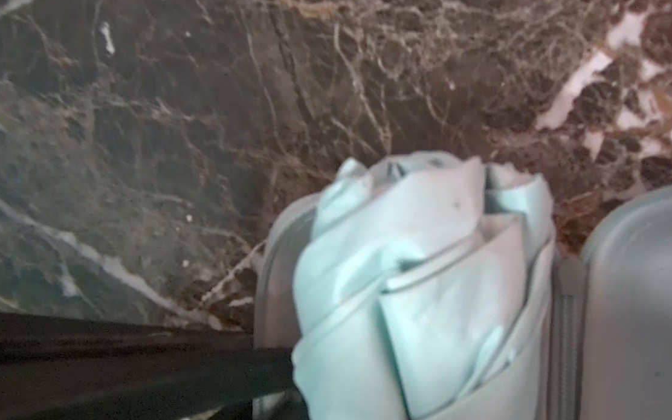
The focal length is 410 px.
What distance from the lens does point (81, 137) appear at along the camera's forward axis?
16.3 centimetres

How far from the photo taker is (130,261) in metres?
0.156

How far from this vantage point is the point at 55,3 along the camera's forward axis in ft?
0.545

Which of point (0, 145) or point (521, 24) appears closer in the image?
point (521, 24)

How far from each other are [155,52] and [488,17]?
4.16 inches

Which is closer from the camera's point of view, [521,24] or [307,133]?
[521,24]

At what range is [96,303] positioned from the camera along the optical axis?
0.160 metres

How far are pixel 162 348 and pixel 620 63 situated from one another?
14.0 centimetres

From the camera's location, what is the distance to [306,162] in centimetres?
13.7

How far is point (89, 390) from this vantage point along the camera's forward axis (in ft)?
0.264

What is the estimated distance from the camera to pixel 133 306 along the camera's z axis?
0.511 feet

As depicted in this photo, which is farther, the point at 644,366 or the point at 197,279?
the point at 197,279

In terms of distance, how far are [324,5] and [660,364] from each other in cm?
14.0

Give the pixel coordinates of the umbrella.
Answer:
(417, 304)

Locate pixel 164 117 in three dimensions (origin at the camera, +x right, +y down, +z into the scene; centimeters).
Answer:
(-5.3, -2.6, 15.3)

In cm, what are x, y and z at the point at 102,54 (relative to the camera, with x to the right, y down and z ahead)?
(-7.2, -4.5, 16.1)

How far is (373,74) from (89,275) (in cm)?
11.7

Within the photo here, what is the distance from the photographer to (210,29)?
0.148 m
